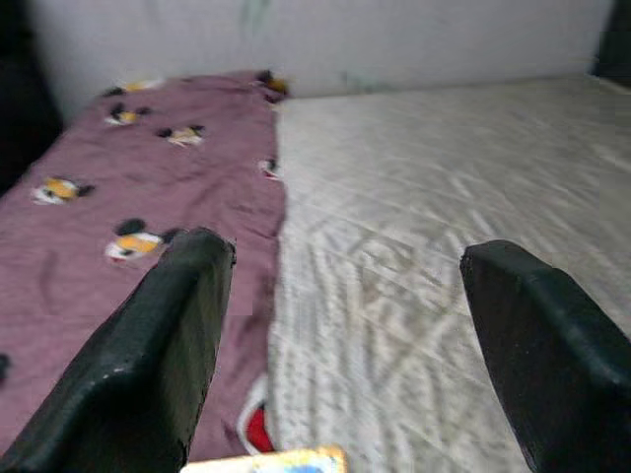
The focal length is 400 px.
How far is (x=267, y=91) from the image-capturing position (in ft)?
4.30

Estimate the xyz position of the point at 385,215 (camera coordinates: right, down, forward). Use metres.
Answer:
(0.138, -0.035, 0.796)

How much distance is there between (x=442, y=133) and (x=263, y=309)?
2.515 feet

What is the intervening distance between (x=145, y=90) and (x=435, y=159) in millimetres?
941

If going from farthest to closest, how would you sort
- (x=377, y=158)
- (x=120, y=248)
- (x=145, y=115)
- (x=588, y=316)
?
(x=145, y=115) > (x=377, y=158) > (x=120, y=248) > (x=588, y=316)

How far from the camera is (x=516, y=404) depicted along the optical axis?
79 mm

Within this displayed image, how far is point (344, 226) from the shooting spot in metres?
0.77

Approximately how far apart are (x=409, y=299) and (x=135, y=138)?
878 mm

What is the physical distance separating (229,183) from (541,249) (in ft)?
2.07

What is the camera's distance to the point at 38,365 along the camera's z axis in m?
0.53

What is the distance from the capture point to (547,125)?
3.607ft

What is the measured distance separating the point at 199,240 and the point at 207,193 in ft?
2.63

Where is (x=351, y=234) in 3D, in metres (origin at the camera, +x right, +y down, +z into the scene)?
(0.067, 0.002, 0.752)

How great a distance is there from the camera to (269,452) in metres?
0.43

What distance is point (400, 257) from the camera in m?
0.69

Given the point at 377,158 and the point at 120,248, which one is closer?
the point at 120,248

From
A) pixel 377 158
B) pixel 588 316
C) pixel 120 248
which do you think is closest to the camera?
pixel 588 316

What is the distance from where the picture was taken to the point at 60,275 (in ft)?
2.25

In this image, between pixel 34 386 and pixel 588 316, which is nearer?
pixel 588 316

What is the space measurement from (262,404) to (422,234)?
42.3 cm

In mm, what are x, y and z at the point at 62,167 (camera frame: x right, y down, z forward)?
(-633, -165, 1003)

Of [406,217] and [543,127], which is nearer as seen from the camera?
[406,217]

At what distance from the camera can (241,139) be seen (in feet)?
3.54
